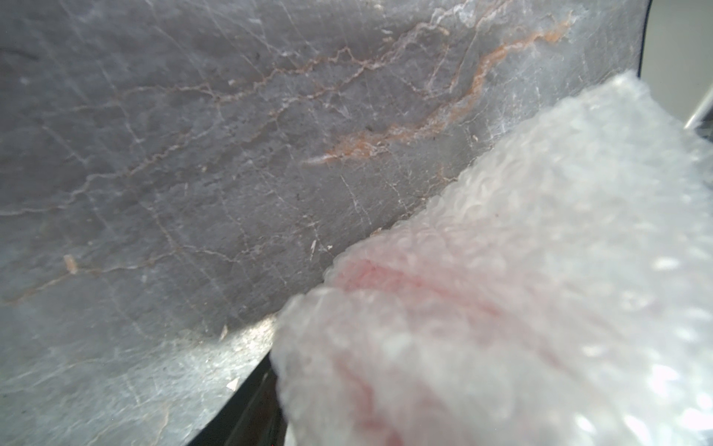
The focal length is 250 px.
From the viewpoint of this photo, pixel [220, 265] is 99 mm away.
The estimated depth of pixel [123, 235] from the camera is 86 mm.
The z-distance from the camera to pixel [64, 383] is 87 mm.
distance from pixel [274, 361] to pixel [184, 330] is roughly 46 mm
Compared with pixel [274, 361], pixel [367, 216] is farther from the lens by 41 mm.
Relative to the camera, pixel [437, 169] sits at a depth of 129 mm.
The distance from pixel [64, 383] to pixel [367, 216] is 124 mm.
